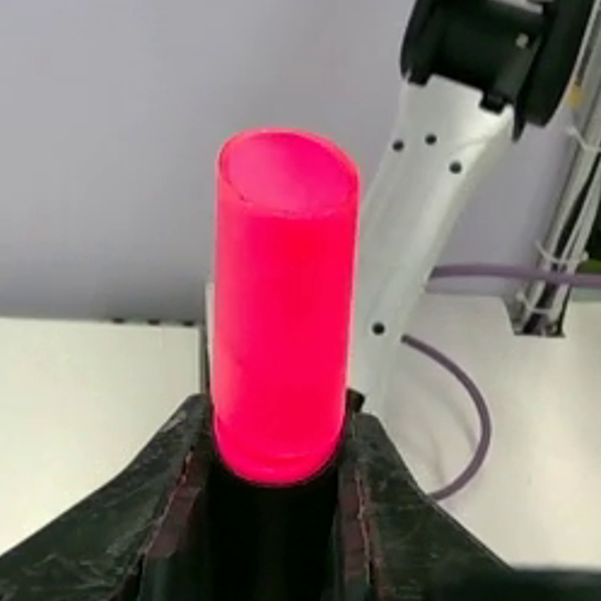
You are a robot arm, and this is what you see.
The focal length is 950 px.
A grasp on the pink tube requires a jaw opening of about 0.6 in.
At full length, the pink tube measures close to 1.7 in.
